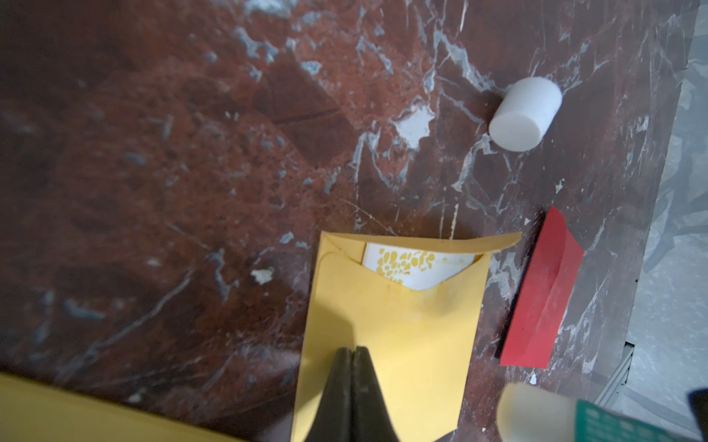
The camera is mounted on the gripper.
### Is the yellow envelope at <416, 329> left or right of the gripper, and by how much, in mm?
30 millimetres right.

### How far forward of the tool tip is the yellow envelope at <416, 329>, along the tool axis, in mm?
20 millimetres.

